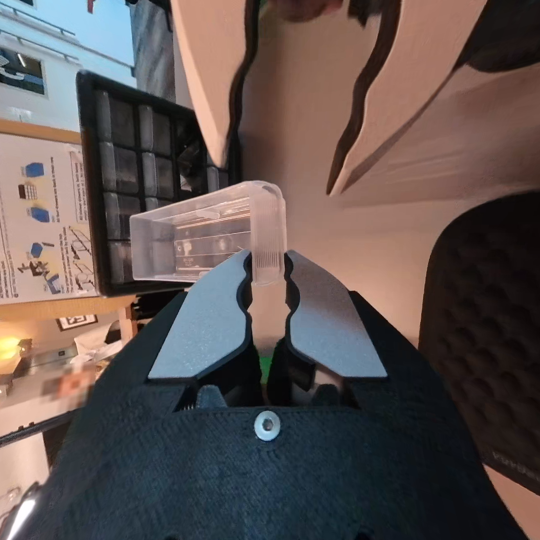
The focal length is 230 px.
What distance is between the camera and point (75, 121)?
3.484 m

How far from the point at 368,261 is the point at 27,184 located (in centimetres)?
55.7

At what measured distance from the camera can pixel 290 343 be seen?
73 mm

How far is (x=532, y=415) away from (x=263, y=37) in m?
0.492

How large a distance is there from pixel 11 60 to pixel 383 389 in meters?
5.380

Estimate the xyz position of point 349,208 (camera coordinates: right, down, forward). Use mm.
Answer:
(85, -66, 242)

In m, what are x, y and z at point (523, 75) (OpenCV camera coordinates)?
(0.159, -0.122, 0.142)

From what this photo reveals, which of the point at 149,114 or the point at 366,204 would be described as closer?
the point at 366,204

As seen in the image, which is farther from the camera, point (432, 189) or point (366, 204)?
point (366, 204)

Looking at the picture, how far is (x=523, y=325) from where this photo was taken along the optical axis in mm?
138

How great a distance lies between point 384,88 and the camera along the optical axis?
74 millimetres

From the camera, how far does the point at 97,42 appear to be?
3536mm

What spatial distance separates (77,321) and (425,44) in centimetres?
308.2

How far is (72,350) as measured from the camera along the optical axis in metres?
4.313

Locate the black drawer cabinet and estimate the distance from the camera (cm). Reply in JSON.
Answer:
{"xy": [140, 175], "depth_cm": 30.7}

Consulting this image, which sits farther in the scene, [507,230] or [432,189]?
[432,189]

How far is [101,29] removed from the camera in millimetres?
3552

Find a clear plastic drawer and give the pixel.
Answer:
(189,242)

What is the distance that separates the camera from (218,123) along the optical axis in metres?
0.086
